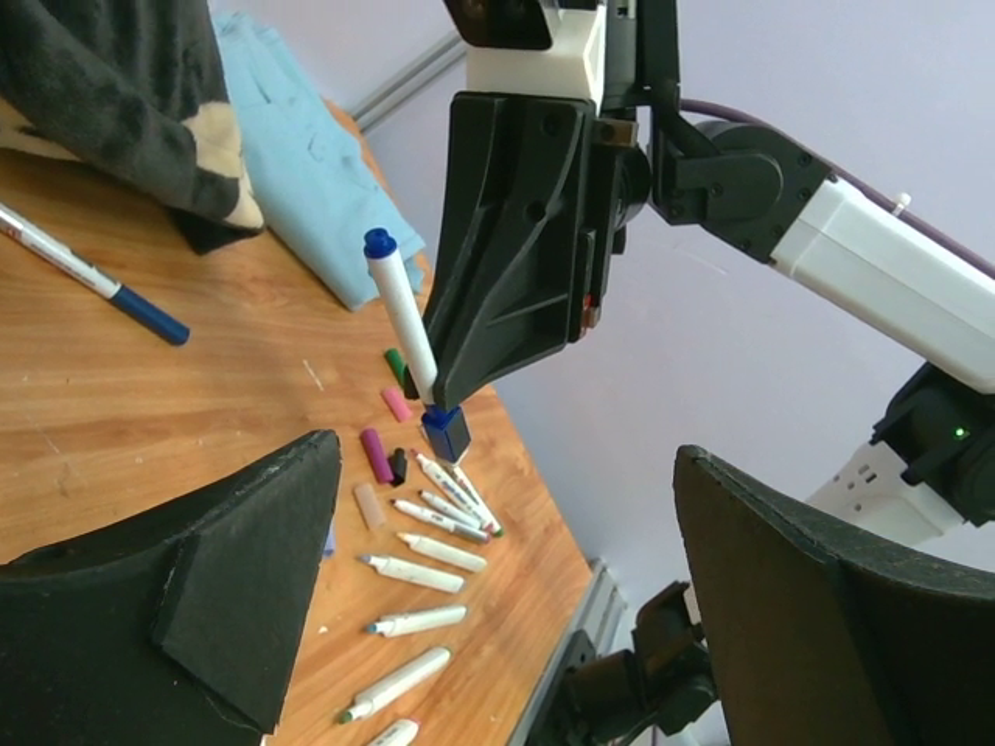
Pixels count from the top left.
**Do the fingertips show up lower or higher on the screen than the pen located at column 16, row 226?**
lower

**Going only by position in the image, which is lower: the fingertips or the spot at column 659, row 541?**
the spot at column 659, row 541

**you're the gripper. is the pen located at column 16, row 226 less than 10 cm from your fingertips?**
nope

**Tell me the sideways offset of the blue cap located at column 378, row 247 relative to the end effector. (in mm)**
left 37

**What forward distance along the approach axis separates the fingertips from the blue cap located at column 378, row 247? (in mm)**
56

